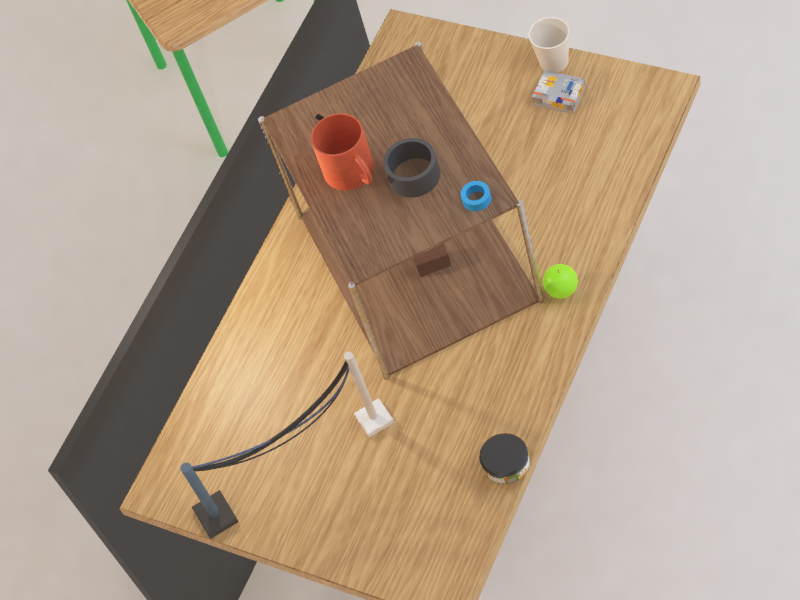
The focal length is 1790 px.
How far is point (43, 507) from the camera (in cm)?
424.6
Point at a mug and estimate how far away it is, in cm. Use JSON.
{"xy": [342, 151], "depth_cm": 315.3}
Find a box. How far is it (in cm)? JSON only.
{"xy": [558, 92], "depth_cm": 350.2}
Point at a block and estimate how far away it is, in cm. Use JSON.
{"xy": [432, 260], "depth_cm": 332.3}
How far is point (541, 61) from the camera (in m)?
3.541
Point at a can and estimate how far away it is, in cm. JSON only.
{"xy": [504, 458], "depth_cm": 308.9}
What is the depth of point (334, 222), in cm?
307.9
